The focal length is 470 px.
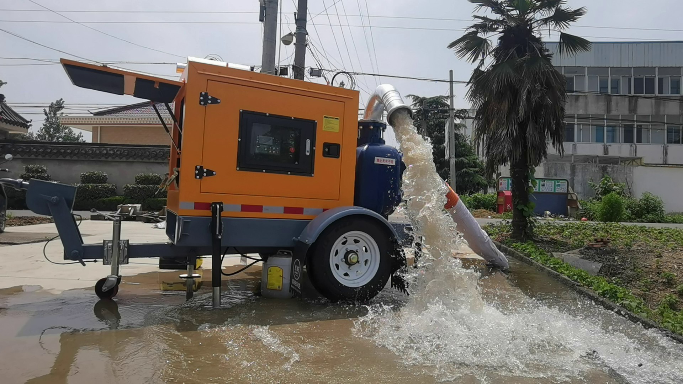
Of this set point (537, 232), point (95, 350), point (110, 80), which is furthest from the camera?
point (537, 232)

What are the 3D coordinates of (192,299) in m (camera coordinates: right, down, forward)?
(-1.76, 1.27, 5.51)

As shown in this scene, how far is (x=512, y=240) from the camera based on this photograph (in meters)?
10.6

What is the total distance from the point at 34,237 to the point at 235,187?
25.1ft

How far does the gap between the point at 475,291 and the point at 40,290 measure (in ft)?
17.4

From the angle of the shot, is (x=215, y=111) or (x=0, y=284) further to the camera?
(x=0, y=284)

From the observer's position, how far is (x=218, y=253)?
4.73 metres

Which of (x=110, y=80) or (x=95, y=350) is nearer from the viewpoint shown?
(x=95, y=350)

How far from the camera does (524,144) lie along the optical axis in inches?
400

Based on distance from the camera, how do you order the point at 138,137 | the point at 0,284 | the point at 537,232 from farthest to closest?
the point at 138,137 > the point at 537,232 > the point at 0,284

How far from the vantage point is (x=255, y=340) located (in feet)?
13.3

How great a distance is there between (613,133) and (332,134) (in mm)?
31008

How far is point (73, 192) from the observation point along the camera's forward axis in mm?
4812

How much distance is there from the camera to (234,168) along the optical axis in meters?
5.02

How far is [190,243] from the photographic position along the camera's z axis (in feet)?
16.0

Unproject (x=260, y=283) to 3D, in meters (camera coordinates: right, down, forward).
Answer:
(-1.06, 1.20, 6.14)

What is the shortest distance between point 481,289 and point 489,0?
7150 millimetres

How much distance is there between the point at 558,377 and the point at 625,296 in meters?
3.09

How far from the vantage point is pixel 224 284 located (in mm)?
6379

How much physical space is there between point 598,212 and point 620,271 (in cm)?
1134

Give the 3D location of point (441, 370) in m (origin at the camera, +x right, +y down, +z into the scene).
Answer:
(0.76, 1.35, 3.53)

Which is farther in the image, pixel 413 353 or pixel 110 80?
pixel 110 80

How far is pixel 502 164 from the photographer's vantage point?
1040 centimetres
